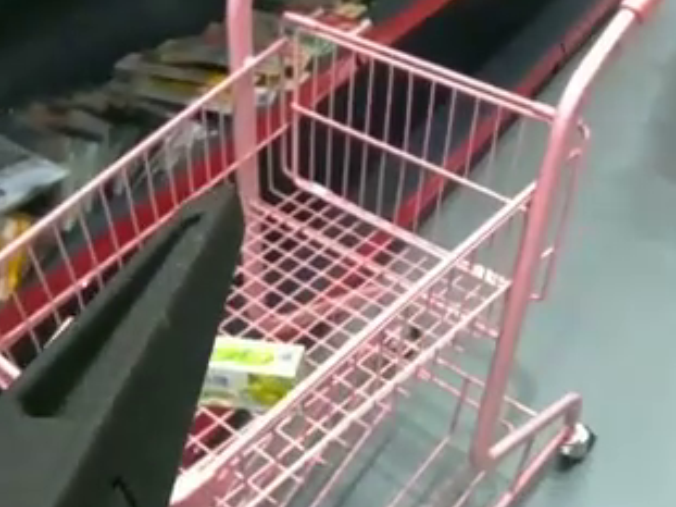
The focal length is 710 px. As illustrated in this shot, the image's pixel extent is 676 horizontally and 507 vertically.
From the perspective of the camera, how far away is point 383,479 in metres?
1.25

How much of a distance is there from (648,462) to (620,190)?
2.220 ft

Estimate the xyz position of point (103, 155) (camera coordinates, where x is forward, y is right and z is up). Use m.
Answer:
(1.042, -0.318, 0.134)

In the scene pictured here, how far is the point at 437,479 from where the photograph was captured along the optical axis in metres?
1.22

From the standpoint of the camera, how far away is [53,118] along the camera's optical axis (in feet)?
3.69

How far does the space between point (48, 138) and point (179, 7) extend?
1.317 ft

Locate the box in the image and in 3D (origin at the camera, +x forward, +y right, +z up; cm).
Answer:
(255,366), at (65.6, -7.1, -10.2)

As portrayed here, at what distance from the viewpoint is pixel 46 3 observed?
116.2 cm

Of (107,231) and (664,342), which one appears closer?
(107,231)

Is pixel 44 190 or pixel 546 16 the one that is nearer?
pixel 44 190

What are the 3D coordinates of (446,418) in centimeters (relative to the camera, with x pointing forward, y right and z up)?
(129.8, 20.0, -30.8)

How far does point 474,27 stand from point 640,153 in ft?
1.82

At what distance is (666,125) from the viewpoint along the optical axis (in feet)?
5.66

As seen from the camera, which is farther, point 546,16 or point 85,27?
point 546,16

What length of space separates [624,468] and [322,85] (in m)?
0.85

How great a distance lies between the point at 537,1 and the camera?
196.6cm

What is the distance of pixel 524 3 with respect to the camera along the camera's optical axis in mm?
1962

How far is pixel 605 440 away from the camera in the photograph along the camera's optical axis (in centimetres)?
122.0
